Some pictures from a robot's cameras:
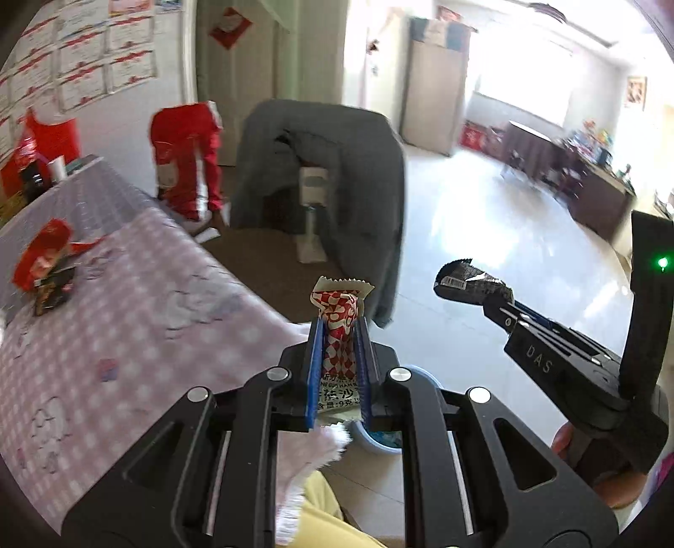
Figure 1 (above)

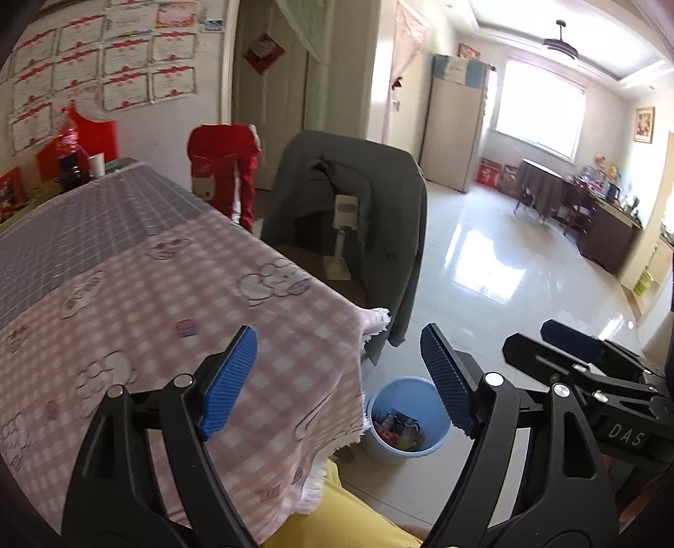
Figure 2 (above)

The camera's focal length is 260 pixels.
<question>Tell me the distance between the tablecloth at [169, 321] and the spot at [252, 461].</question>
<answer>15.4 cm.</answer>
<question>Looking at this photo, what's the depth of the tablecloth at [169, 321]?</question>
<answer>20.8 cm.</answer>
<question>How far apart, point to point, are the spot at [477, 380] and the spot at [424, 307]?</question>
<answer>129.9 cm.</answer>
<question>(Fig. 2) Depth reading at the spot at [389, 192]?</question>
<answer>59.8 cm.</answer>
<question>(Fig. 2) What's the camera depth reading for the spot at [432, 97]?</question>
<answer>264.8 cm.</answer>
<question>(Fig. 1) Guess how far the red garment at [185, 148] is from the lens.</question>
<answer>70.3 cm.</answer>
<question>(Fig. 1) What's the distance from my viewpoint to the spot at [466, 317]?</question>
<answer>106.9 cm.</answer>
